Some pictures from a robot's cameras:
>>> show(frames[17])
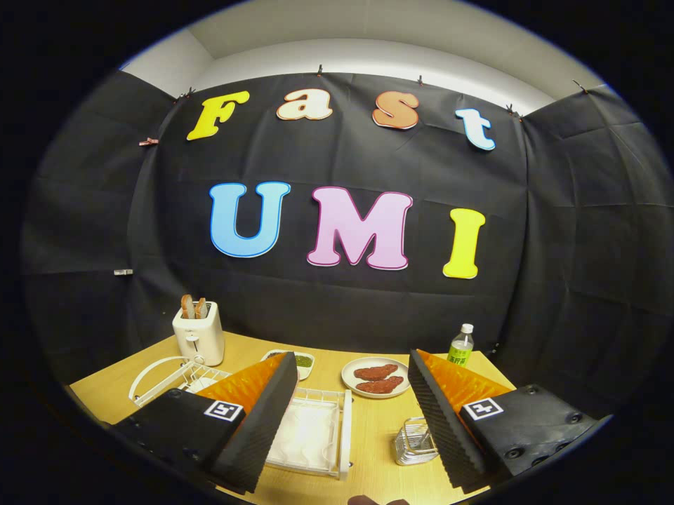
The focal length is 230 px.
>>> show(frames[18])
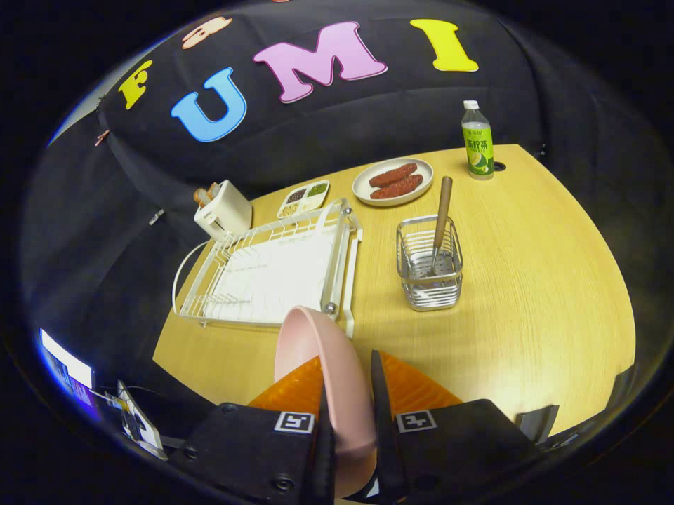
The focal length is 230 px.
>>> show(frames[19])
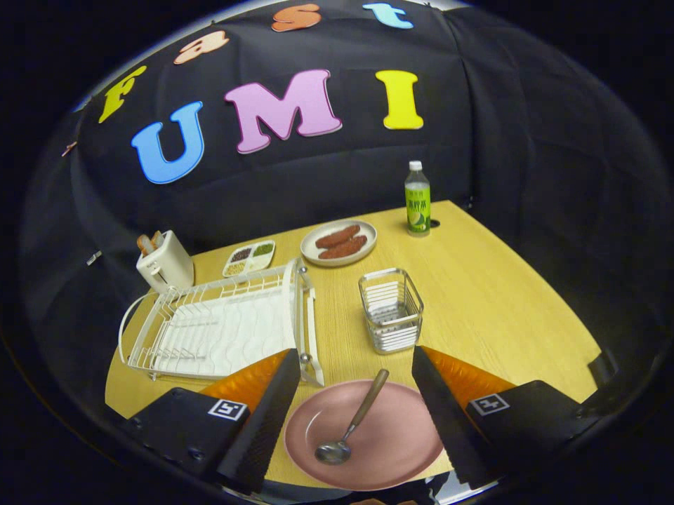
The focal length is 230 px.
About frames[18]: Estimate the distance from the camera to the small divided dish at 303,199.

63.8 cm or so.

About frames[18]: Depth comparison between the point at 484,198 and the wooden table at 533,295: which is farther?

I'd go with the point at 484,198.

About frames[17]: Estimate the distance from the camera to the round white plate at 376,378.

The depth is 52.0 cm.

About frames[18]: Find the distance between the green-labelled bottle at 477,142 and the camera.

Roughly 33.9 cm from the viewpoint.

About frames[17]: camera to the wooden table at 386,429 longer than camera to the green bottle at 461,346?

No.

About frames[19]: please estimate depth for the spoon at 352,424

The spoon at 352,424 sits about 20.6 cm away.

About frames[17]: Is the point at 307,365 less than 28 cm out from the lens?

No.

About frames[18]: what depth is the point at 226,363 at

I'd estimate 37.9 cm.

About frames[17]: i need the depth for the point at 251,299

It's roughly 79.4 cm from the lens.

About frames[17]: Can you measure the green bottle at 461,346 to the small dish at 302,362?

Roughly 45.0 cm.

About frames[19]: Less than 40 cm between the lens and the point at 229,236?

No.

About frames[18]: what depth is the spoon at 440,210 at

Roughly 24.9 cm from the viewpoint.

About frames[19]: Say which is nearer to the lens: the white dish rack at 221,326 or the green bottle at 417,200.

I'd say the white dish rack.

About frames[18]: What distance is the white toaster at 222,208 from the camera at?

Its depth is about 59.7 cm.

